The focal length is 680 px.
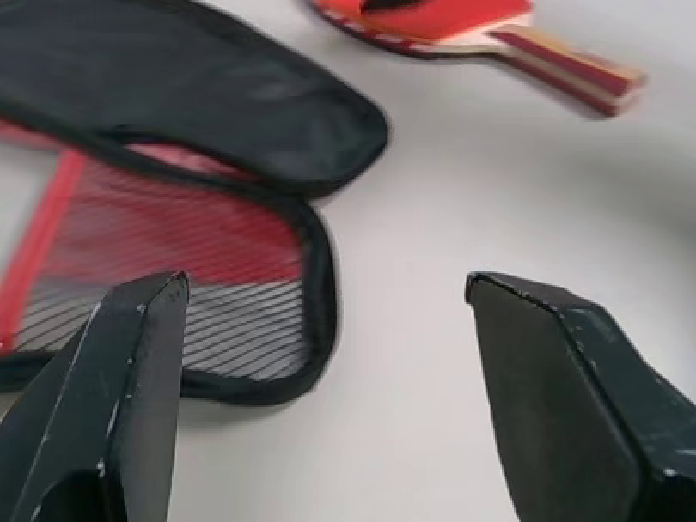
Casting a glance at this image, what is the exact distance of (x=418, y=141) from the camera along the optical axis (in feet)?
1.203

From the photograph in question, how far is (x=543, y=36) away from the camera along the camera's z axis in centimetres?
45.5

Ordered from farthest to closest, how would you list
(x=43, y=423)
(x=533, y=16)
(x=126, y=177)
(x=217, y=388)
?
(x=533, y=16), (x=126, y=177), (x=217, y=388), (x=43, y=423)

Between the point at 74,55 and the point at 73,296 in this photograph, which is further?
the point at 74,55

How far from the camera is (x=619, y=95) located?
16.19 inches

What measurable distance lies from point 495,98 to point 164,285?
1.169ft

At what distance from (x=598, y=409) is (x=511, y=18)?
0.452m

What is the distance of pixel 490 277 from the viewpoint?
105 mm

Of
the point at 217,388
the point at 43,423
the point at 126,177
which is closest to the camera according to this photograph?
the point at 43,423

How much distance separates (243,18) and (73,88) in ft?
0.511

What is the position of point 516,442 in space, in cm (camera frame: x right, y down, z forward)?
(2.2, 2.4, 9.2)

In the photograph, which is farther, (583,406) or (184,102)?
(184,102)

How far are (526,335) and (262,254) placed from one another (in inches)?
7.67

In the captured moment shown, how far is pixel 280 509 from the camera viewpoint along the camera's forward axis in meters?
0.203

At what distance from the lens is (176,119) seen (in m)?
0.329

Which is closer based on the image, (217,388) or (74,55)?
(217,388)

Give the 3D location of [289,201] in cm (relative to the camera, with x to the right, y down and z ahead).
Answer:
(-2.6, -2.6, 29.7)

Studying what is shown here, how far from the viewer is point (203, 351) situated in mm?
233

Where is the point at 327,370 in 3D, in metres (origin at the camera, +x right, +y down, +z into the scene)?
(-0.008, 0.039, 0.244)

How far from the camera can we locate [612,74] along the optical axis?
1.374 ft

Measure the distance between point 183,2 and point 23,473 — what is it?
1.399 feet

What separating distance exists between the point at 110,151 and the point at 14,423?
0.821 ft

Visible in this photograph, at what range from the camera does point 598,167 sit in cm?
37.0
